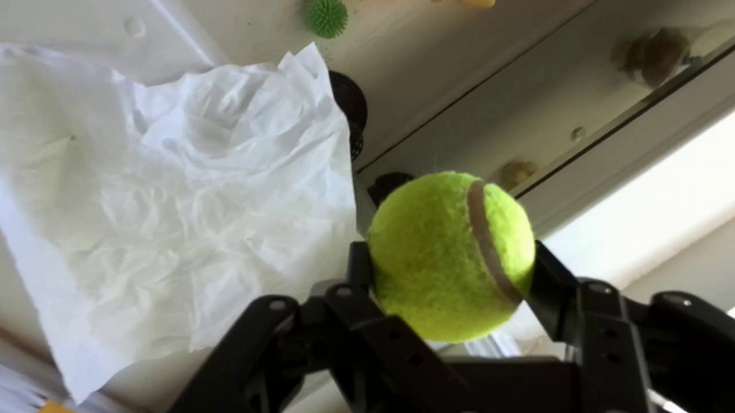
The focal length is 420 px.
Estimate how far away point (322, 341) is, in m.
0.116
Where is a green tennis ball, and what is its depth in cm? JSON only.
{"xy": [450, 236], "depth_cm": 13.5}
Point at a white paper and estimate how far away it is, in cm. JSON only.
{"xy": [177, 197], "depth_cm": 23.3}
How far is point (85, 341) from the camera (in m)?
0.255
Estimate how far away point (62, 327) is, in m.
0.242
